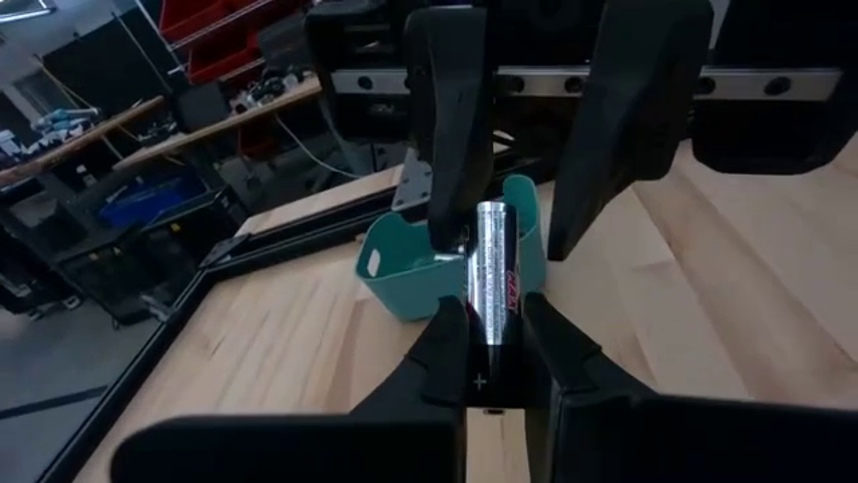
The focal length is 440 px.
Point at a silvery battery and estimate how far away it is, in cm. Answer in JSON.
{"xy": [492, 227], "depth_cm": 10.8}
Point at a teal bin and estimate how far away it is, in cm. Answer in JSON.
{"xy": [412, 275], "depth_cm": 32.6}
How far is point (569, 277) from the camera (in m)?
0.341
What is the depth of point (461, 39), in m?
0.133
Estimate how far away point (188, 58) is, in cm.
331.1
